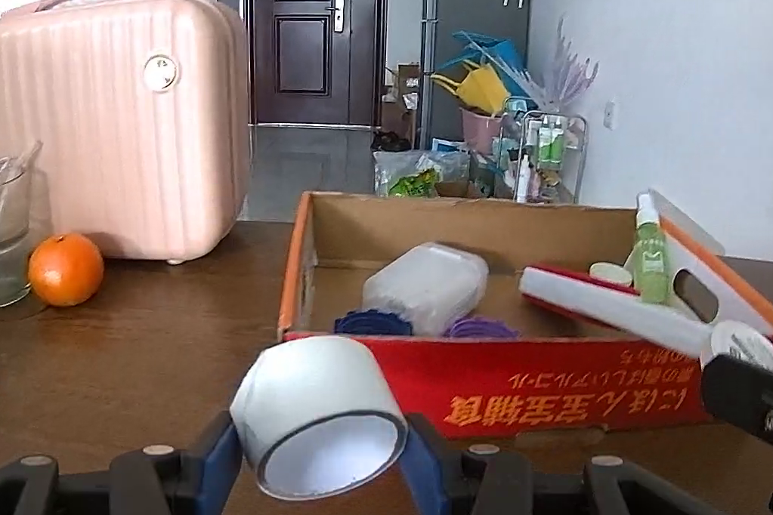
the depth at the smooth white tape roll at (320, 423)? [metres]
0.129 metres

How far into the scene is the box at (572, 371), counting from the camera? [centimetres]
27.6 centimetres

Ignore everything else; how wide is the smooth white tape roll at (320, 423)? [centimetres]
3.9 centimetres

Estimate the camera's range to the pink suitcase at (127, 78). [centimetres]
40.7 centimetres

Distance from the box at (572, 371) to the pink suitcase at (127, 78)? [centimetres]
37.8 centimetres

